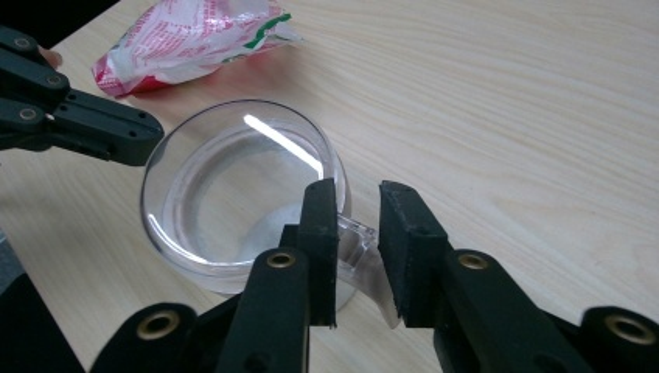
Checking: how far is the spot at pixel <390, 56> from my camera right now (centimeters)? approx. 29.5 centimeters
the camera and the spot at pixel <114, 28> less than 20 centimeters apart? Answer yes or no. no
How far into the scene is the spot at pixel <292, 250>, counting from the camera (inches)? approx. 2.9 inches
